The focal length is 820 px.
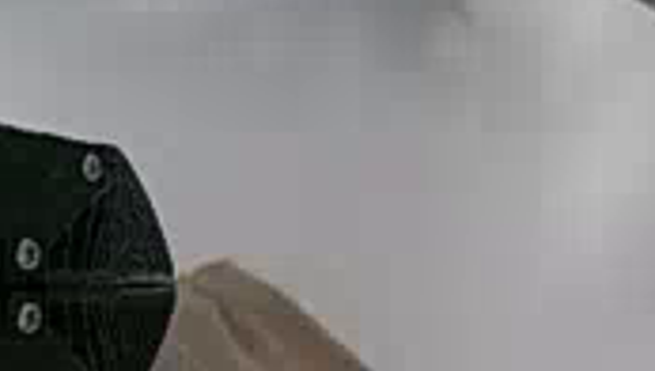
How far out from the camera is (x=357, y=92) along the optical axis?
1.602 feet

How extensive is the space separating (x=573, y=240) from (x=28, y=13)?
30.4 centimetres

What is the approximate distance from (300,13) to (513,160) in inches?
6.28

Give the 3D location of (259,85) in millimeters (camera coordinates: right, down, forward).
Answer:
(-34, -52, 455)

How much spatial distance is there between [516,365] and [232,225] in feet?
0.466

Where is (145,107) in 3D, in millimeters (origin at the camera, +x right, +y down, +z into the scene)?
(-83, -35, 407)

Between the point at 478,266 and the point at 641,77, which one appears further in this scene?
the point at 641,77

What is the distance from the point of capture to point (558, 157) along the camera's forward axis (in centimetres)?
52.3

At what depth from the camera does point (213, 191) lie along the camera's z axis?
38.0cm

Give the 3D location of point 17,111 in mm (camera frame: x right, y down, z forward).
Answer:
(-128, -29, 373)

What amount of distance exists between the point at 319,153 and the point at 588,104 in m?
0.263

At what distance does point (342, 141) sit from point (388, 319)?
0.121 m

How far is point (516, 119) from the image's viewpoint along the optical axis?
21.25 inches

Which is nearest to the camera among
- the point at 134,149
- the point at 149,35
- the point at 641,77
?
the point at 134,149

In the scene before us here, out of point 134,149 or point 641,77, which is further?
point 641,77

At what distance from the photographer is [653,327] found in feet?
1.390

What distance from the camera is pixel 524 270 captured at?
421 mm

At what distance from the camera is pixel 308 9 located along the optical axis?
0.537 m

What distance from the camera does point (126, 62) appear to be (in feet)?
1.398

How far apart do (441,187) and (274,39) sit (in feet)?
0.435

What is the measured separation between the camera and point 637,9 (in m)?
0.795

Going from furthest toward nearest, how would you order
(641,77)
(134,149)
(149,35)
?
(641,77), (149,35), (134,149)
